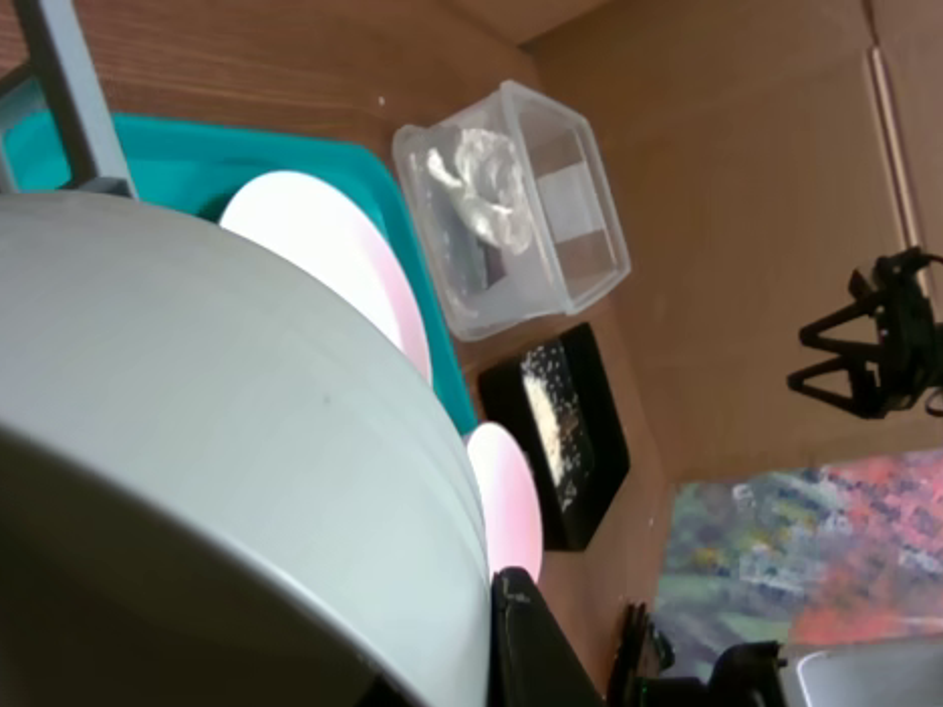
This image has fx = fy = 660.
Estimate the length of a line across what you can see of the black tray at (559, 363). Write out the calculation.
Physical span: about 18.9 cm
Opposite edges: (529, 350), (603, 516)
Apparent span = sqrt((603 - 529)^2 + (516 - 350)^2) = 182 px
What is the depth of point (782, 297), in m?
1.031
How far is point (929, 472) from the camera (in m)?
1.026
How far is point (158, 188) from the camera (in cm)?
30.4
